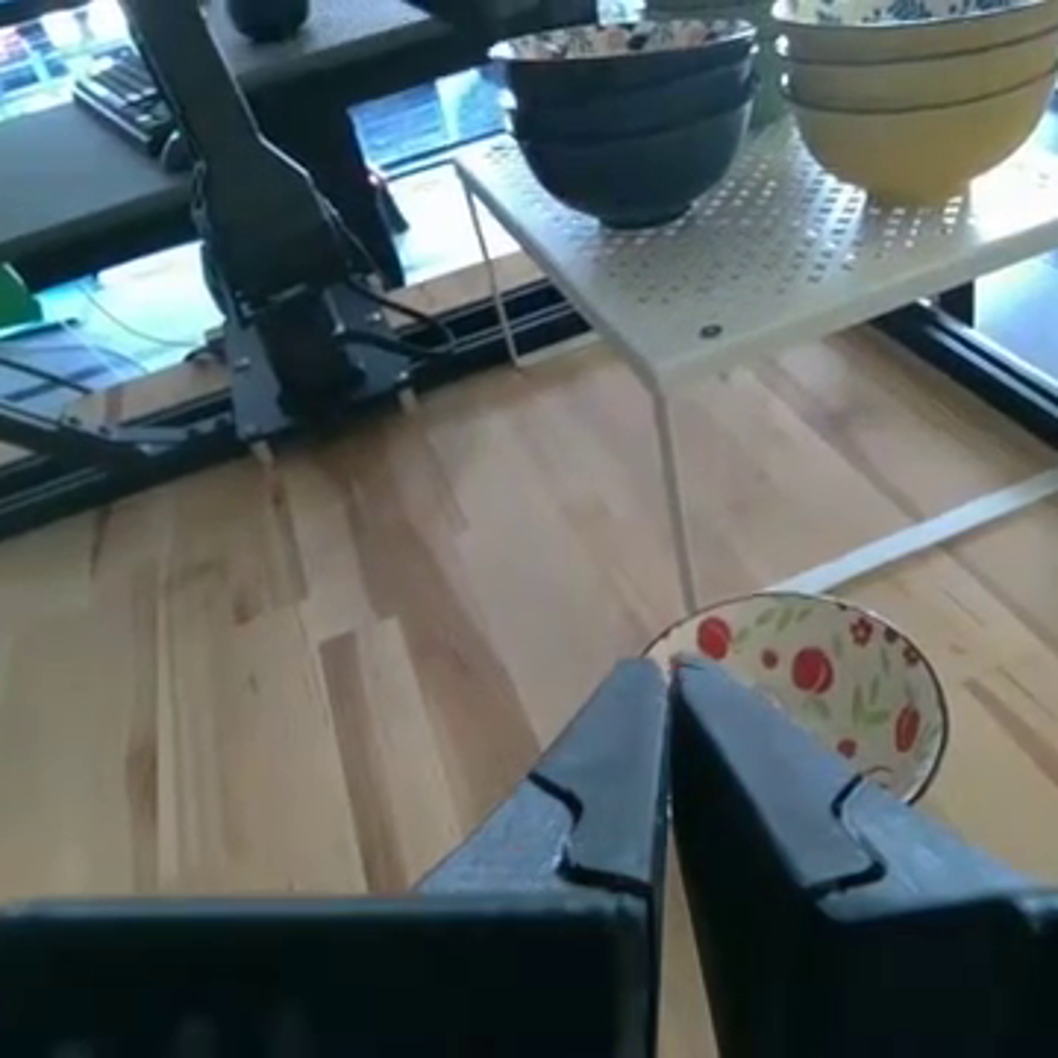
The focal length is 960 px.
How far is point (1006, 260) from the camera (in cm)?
39.7
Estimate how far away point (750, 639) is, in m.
0.406
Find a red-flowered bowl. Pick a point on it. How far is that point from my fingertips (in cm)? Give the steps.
Where the fingertips would meet: at (674, 693), depth ≈ 10.9 cm
Red-flowered bowl: at (803, 645), depth ≈ 40.3 cm
Forward = object depth − fingertip depth = 40.3 − 10.9 = 29.4 cm
Right of the fingertips ≈ 8.3 cm
Down from the fingertips ≈ 3.0 cm
Distance = √(forward² + right² + down²) = √(29.4² + 8.3² + 3.0²) = 30.7 cm
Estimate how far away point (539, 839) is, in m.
0.065
